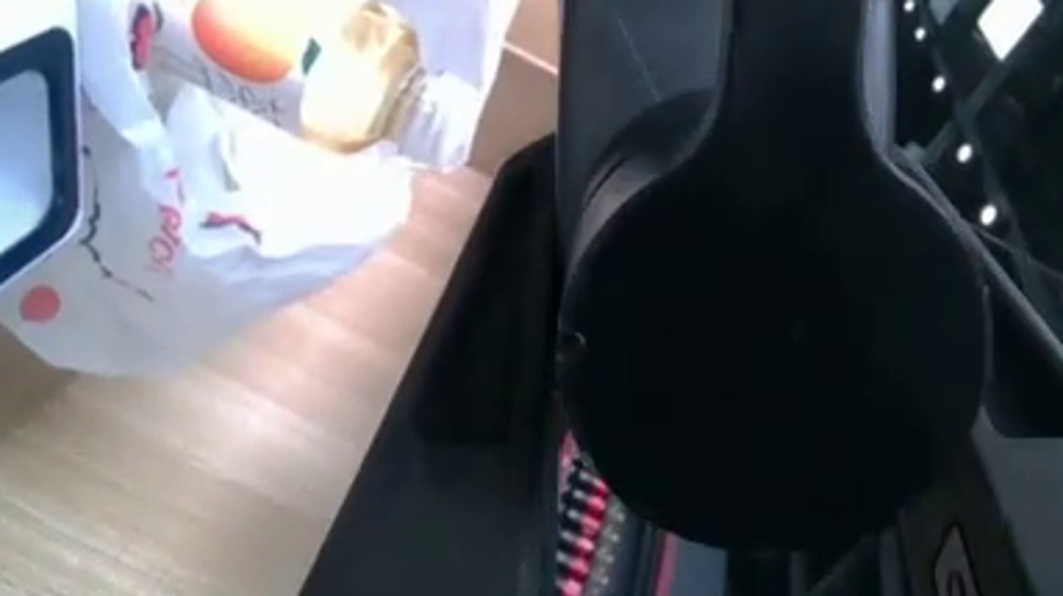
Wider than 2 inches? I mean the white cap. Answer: no
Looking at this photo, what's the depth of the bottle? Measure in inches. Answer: The camera is separated from the bottle by 13.3 inches.
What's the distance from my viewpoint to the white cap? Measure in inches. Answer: The picture puts the white cap at a depth of 14.1 inches.
